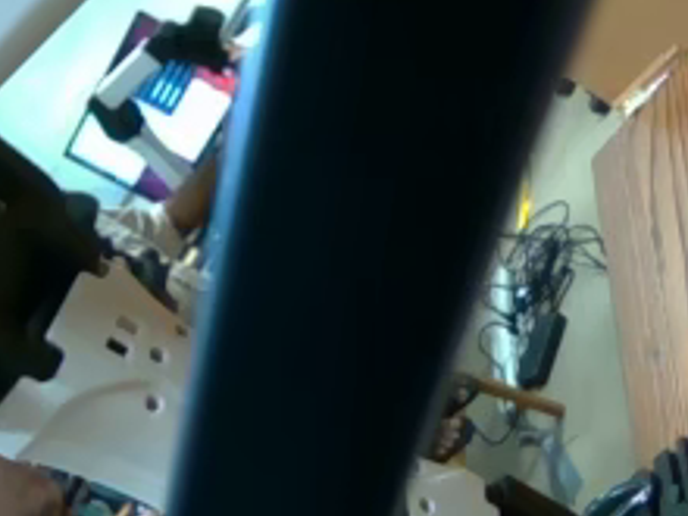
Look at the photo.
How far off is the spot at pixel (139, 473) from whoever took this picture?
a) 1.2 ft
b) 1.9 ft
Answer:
a
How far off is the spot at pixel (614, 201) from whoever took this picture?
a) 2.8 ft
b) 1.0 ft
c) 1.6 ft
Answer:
a
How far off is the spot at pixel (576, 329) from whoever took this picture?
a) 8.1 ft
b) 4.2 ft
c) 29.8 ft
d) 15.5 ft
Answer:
a
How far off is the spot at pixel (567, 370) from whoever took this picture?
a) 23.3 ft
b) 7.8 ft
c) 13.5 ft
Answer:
b
